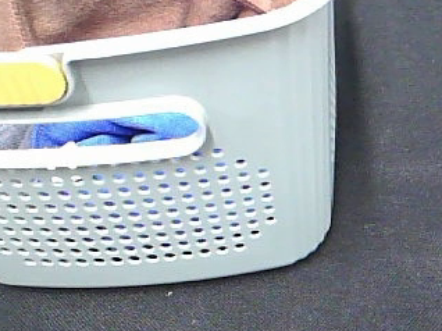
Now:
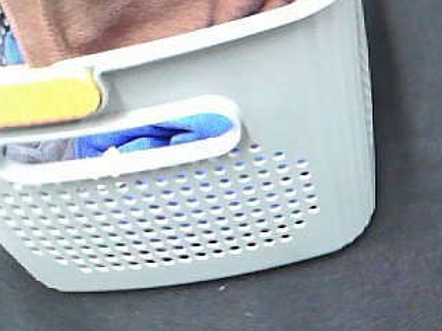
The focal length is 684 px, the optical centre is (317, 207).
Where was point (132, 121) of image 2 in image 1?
[95, 114]
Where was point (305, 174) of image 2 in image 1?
[265, 184]
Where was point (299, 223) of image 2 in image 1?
[254, 233]
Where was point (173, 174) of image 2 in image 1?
[131, 172]
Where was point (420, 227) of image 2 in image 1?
[373, 248]
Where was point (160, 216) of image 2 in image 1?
[114, 214]
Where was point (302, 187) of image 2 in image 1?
[261, 196]
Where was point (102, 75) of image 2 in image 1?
[70, 64]
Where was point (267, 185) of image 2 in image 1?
[226, 192]
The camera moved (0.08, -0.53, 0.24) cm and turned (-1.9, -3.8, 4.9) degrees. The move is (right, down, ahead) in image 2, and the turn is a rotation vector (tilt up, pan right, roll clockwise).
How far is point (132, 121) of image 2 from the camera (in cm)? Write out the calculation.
Match in image 1: (95, 114)
Lens distortion: small
With the camera's turn undone = (95, 114) rotated by (1.9, 3.8, -4.9) degrees = (135, 110)
Parallax in y = 110 - 121 = -11 px
Pixels from centre = 110 - 207 = -97 px
Depth = (focal length * move down - pixels from centre * move ahead) / parallax = (684 * (-0.53) - (-97) * 0.24) / (-11) = (-362.52 - (-23.28)) / (-11) = -339.24 / (-11) = 30.8 cm
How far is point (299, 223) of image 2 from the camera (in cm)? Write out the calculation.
Match in image 1: (254, 233)
Lens distortion: small
With the camera's turn undone = (254, 233) rotated by (1.9, 3.8, -4.9) degrees = (301, 214)
Parallax in y = 214 - 223 = -9 px, too small to triangulate
Depth by eye ≈ 39.6 cm
